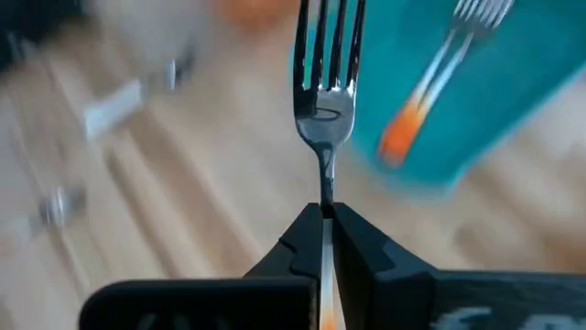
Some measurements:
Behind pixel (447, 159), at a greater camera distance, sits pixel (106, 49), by 131 mm.
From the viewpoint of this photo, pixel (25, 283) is 335 mm away.
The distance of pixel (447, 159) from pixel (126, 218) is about 318 mm.
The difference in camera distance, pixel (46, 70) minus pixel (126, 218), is 79 mm.
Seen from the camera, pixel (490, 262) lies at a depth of 220 mm.
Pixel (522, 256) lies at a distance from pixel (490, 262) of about 22 mm.
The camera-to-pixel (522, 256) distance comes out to 215 mm.
